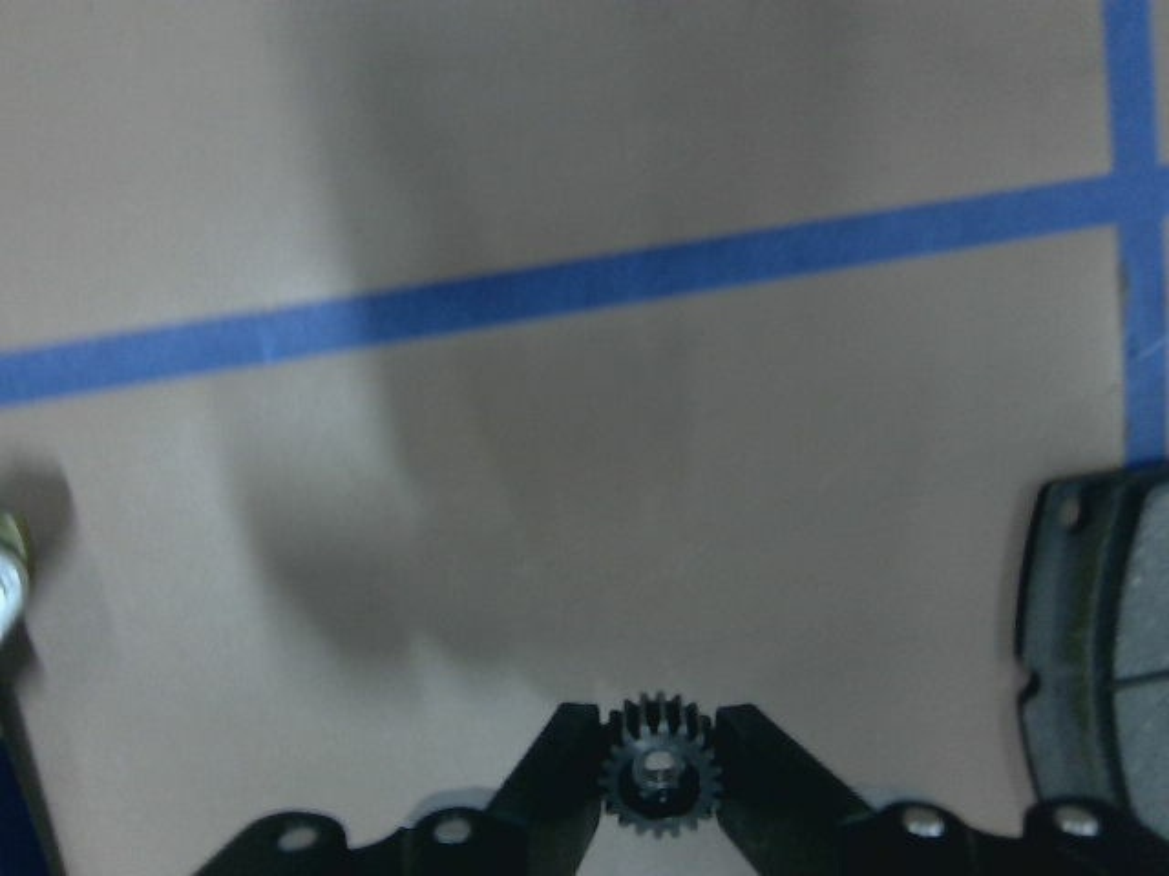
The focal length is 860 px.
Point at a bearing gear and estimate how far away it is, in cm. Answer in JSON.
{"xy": [660, 771], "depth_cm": 14.2}
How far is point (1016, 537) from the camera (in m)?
0.188
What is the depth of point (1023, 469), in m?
0.183
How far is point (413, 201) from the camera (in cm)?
16.1
